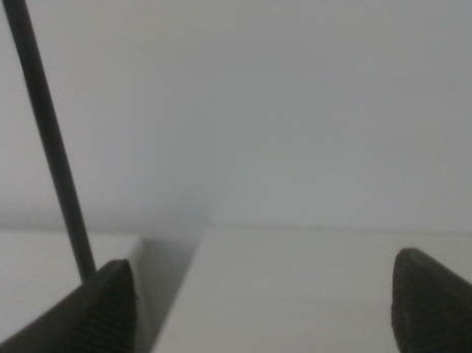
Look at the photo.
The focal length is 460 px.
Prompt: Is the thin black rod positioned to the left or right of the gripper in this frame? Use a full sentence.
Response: The lateral correction needed for the thin black rod is to the left.

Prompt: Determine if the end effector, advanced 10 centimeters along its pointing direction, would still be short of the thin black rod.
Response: Yep

